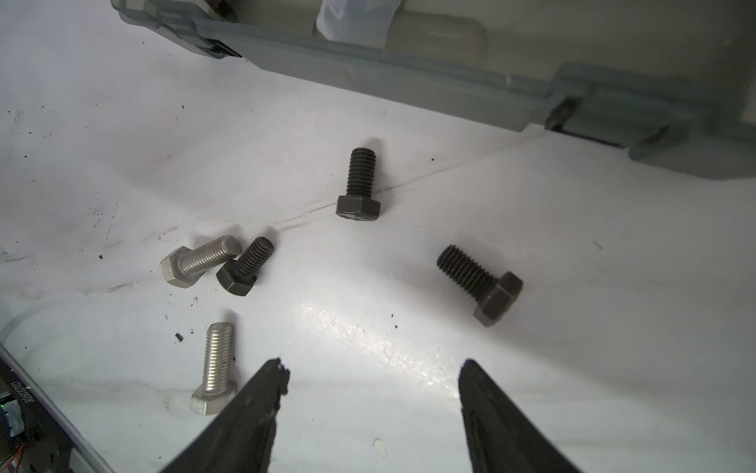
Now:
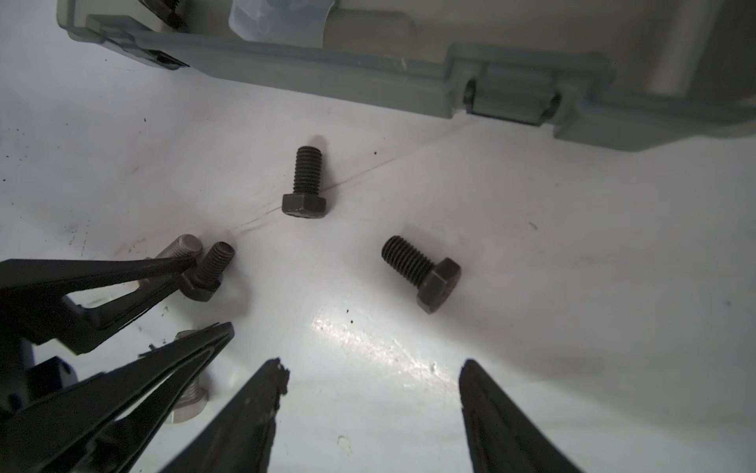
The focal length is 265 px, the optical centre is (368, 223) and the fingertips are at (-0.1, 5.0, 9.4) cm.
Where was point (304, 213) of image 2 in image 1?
[358, 216]
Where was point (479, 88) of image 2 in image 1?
[581, 109]
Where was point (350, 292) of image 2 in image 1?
[396, 297]
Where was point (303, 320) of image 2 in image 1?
[344, 321]
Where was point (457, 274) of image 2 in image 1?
[519, 288]
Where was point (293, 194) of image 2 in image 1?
[347, 196]
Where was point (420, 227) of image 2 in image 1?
[476, 238]
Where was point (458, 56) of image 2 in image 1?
[568, 76]
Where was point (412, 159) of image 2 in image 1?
[473, 169]
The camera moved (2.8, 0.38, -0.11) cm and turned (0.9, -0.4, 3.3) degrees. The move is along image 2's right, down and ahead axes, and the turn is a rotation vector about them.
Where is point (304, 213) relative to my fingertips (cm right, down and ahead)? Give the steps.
In image 1: (358, 216)
Lens distortion: small
With the camera's turn undone = (358, 216) rotated by (-0.9, 0.4, -3.3) degrees = (360, 221)
Parallax in x = 360 − 304 = 56 px
Pixels from centre = 360 − 368 = -8 px
Depth = (focal length × move right − pixels from centre × move ahead) ÷ parallax = (265 × 2.8 − (-8) × (-0.11)) ÷ 56 = (742 − 0.88) ÷ 56 = 741.12 ÷ 56 = 13.2 cm
Right of the camera = (x − centre x) × depth ÷ focal length = (304 − 368) × 13.2 ÷ 265 = -3.2 cm
Down from the camera = (y − centre y) × depth ÷ focal length = (213 − 223) × 13.2 ÷ 265 = -0.5 cm
Offset = (right, down, depth) − fingertips = (-3.2, -0.5, 13.2) − (-0.1, 5.0, 9.4) = (-3.1, -5.5, 3.8) cm
Would the fingertips close on that exact spot? no
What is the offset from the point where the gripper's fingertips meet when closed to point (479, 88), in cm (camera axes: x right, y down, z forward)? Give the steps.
In image 1: (581, 109)
Lens distortion: small
With the camera's turn undone = (581, 109) rotated by (-0.9, 0.4, -3.3) degrees = (576, 101)
Parallax in x = 576 − 479 = 97 px
Pixels from centre = 576 − 368 = 208 px
Depth = (focal length × move right − pixels from centre × move ahead) ÷ parallax = (265 × 2.8 − 208 × (-0.11)) ÷ 97 = (742 − (-22.88)) ÷ 97 = 764.88 ÷ 97 = 7.9 cm
Right of the camera ≈ 3.3 cm
Down from the camera ≈ -3.7 cm
Offset = (right, down, depth) − fingertips = (3.3, -3.7, 7.9) − (-0.1, 5.0, 9.4) = (3.4, -8.7, -1.5) cm
Would the fingertips close on that exact spot? no
